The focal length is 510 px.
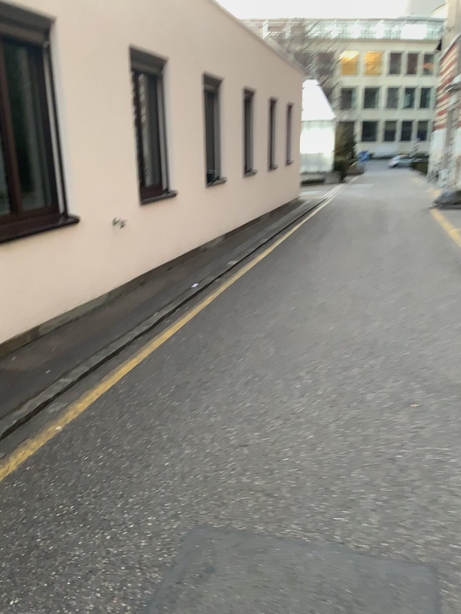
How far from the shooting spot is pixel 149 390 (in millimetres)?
3656

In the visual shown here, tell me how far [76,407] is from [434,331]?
314 cm

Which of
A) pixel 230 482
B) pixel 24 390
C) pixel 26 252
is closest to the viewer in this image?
pixel 230 482

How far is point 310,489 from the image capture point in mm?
2490

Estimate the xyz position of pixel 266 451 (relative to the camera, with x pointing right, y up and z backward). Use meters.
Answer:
(0.21, -0.84, -2.84)

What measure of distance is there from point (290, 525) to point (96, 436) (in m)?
1.35

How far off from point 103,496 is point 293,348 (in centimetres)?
228

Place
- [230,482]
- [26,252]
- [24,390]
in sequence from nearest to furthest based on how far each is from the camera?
[230,482] → [24,390] → [26,252]

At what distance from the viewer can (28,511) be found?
2395 millimetres

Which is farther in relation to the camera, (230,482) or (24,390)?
(24,390)

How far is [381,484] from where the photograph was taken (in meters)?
2.51

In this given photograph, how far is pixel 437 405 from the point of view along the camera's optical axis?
3.29m

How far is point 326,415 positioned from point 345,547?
45.8 inches

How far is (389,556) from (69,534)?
1.35 m

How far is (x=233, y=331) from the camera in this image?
4.82 m

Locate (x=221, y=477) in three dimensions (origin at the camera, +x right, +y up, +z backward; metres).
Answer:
(-0.04, -0.91, -2.61)

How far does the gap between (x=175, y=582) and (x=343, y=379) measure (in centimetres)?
212

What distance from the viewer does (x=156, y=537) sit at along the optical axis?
2.20 m

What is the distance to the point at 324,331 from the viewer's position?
15.5ft

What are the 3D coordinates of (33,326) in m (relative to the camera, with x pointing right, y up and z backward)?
(-1.71, -0.23, -4.46)

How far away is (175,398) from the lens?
3539mm

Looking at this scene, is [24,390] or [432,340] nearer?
[24,390]
